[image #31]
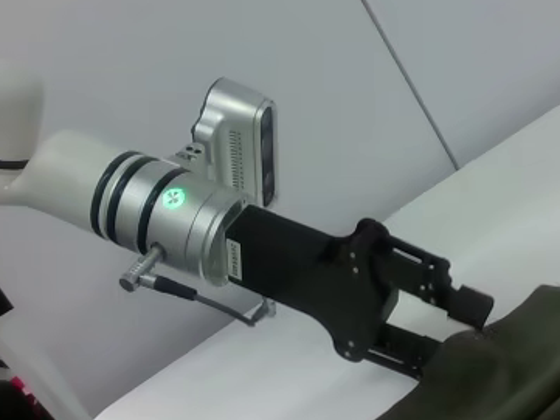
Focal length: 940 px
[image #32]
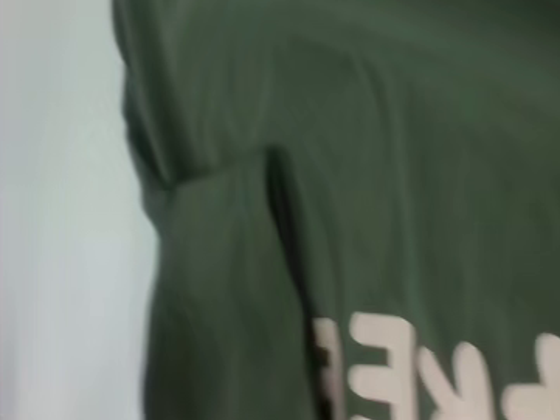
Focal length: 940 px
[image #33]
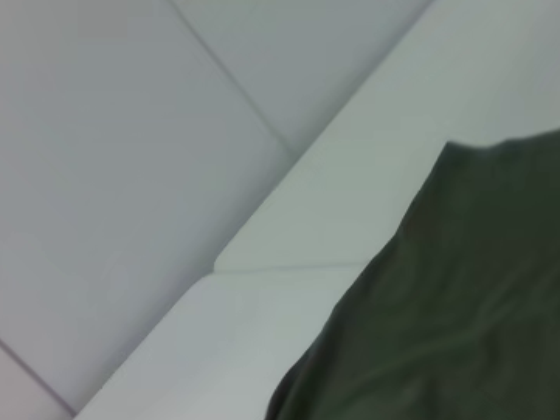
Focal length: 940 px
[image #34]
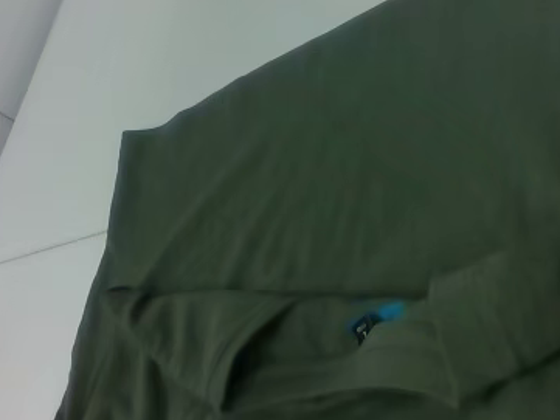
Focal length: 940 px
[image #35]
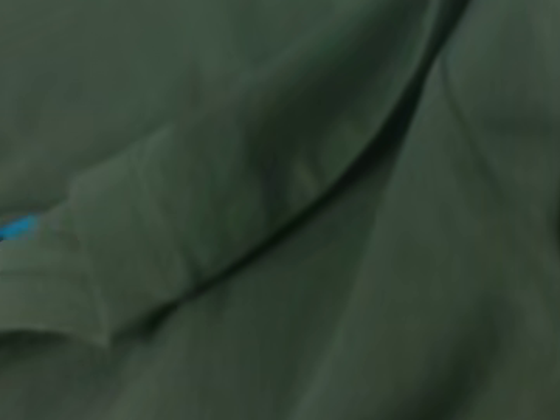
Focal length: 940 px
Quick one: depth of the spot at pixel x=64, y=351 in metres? roughly 0.303 m
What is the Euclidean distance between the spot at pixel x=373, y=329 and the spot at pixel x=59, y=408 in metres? roughly 0.107 m
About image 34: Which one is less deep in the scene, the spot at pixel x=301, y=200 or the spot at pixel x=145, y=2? the spot at pixel x=301, y=200
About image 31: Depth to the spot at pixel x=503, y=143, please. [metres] roughly 0.831 m
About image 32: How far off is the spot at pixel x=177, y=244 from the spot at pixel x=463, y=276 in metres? roughly 0.196 m
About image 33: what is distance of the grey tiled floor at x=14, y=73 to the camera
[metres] roughly 0.936 m
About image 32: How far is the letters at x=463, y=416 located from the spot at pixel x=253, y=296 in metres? roughly 0.127 m
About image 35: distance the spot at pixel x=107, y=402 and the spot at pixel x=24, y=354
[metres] roughly 0.042 m
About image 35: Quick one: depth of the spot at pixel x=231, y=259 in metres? roughly 0.285 m
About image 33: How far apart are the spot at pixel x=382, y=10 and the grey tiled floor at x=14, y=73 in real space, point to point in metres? roughly 0.491 m
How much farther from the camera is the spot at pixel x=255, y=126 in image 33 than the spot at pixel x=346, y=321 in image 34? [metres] 0.609 m
